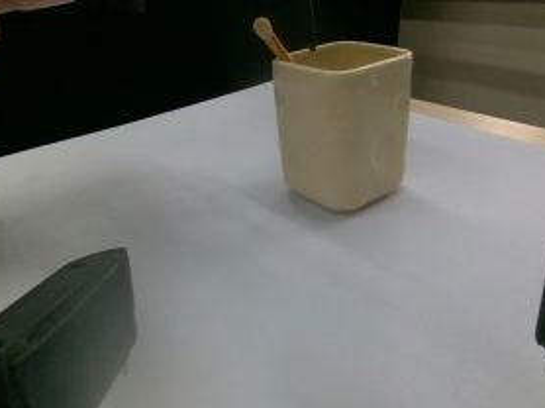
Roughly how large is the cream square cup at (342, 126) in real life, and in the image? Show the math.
Physical size ≈ 13.9 cm
Edges: (342, 42), (342, 210)
Size in pixels = 210 - 42 = 168 px
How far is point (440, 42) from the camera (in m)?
1.504
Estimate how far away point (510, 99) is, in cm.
141.9
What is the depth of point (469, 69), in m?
1.473
